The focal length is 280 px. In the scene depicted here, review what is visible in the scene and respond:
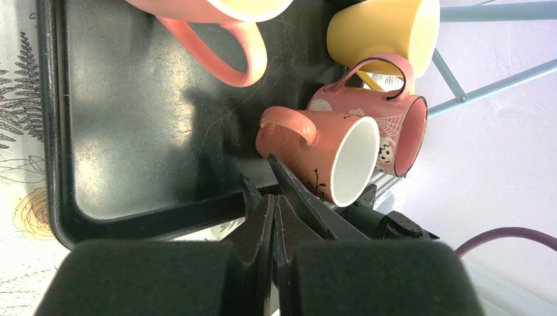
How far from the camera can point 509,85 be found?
34.3cm

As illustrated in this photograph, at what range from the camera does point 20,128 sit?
0.155 metres

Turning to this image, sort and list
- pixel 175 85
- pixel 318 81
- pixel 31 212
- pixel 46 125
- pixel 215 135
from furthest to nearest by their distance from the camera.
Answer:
1. pixel 318 81
2. pixel 215 135
3. pixel 175 85
4. pixel 31 212
5. pixel 46 125

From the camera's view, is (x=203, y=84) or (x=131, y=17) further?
(x=203, y=84)

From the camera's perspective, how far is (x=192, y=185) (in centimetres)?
25.0

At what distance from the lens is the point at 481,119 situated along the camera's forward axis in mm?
602

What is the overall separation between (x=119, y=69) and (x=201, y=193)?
123 millimetres

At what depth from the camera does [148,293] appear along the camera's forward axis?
0.099 ft

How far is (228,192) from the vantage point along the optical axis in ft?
0.934

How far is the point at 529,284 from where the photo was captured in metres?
0.635

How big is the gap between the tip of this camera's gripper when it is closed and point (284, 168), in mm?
81

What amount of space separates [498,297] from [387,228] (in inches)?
19.59

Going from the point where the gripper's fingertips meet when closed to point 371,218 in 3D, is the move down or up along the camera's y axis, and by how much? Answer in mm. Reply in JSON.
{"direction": "down", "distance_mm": 77}

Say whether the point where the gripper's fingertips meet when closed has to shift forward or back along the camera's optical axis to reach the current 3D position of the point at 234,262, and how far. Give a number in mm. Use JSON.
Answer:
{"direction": "back", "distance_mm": 111}

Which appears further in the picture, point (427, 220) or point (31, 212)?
point (427, 220)

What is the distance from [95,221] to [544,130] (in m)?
0.732

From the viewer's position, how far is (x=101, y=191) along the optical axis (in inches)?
7.66

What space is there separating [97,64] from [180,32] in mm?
56

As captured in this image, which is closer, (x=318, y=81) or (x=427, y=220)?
(x=318, y=81)

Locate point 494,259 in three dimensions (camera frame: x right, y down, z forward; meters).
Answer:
(0.513, 0.234, 0.668)

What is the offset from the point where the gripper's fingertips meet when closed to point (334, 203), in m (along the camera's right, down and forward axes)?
(0.047, 0.016, 0.086)

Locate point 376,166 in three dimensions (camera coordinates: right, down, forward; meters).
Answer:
(0.101, 0.006, 0.295)

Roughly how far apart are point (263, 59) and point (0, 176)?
0.158 m

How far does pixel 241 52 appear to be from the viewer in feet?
0.817

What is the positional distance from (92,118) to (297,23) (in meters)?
0.211

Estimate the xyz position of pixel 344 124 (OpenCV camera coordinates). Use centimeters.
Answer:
(5.1, -2.9, 22.3)

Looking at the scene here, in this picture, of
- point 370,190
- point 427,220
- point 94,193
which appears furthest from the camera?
point 427,220
